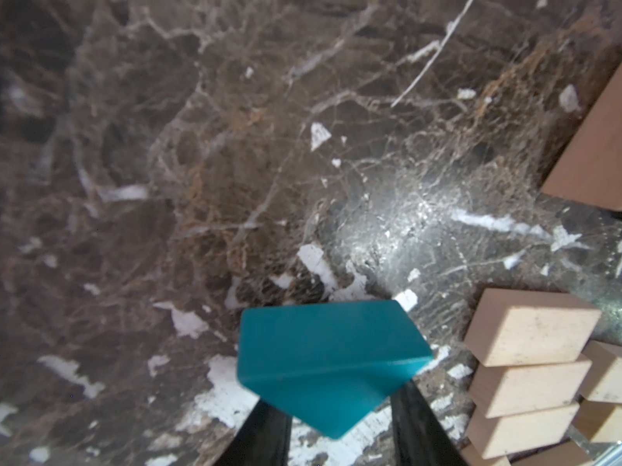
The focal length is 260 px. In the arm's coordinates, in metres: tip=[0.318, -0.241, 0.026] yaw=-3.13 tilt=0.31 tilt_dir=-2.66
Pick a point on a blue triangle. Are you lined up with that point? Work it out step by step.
Blue triangle: pixel (329, 354)
Where the gripper would land: (343, 380)
Gap right in the picture ≈ -0.008 m
Gap up in the picture ≈ 0.025 m
Picture right, in the arm's axes = (cos(yaw), sin(yaw)) = (cos(-3.13), sin(-3.13)) = (-1.000, -0.012)
Picture up, in the arm's axes = (-sin(yaw), cos(yaw)) = (0.012, -1.000)
Move = gap right · picture right + gap up · picture up = -0.008 · (-1.000, -0.012) + 0.025 · (0.012, -1.000) = (0.008, -0.025) m
New position = tip + move = (0.318, -0.241) + (0.008, -0.025) = (0.326, -0.266) m
Length of the move = √(0.008² + (-0.025)²) = 0.026 m
Lined up (within 0.02 m)? 0.026 ≥ 0.02, so no
